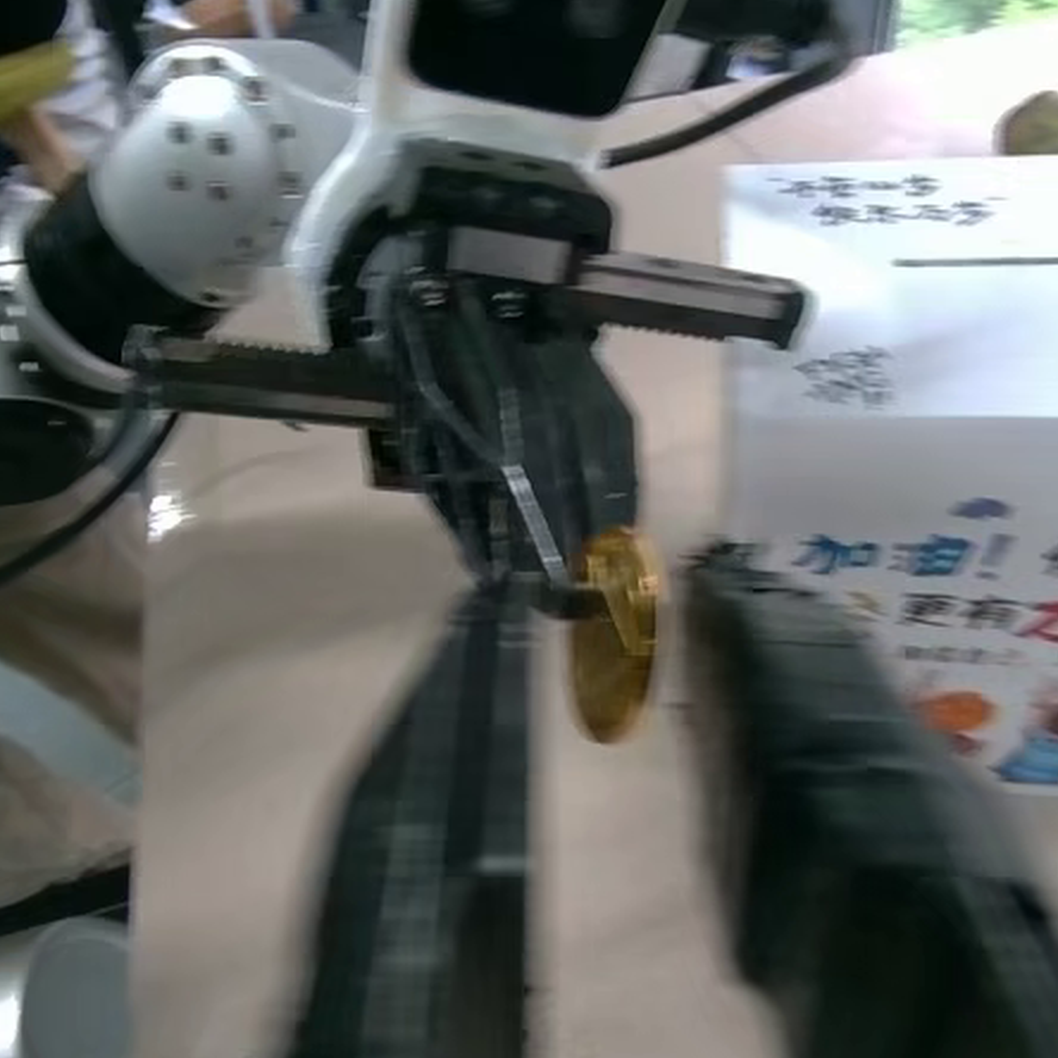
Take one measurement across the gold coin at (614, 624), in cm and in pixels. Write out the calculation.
Real size ≈ 2.6 cm
Endpoints: (609, 742), (619, 528)
Apparent size = √((619 − 609)² + (742 − 528)²) = 214 px
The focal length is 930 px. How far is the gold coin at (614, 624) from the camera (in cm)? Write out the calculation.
Depth = focal length × real size ÷ apparent size = 930 × 2.6 ÷ 214 = 11.3 cm
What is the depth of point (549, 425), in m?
0.137
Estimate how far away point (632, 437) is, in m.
0.146
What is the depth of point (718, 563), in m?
0.093
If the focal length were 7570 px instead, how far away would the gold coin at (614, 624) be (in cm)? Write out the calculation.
Depth = focal length × real size ÷ apparent size = 7570 × 2.6 ÷ 214 = 92.0 cm
